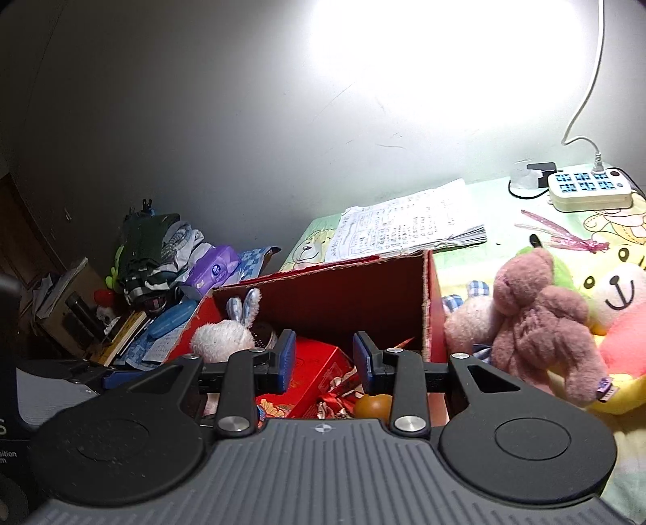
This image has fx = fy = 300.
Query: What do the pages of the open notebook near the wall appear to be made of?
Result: Paper
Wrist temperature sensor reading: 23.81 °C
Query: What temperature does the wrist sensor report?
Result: The wrist sensor reports a temperature of 23.81 °C.
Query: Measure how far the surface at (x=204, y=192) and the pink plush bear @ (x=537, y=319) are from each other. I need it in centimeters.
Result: 88.3 cm
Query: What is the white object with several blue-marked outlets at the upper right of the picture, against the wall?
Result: A power strip
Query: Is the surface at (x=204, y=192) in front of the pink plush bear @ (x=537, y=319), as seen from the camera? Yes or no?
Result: no
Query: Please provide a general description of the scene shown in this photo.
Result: A gripper extends into view from the bottom of the photo, in front of an open red box containing a plush toy and other small items. Soft toys, an open notebook and a power strip rest on a patterned surface to the right and behind it. A cluttered pile of belongings lies to the left, against a plain wall.
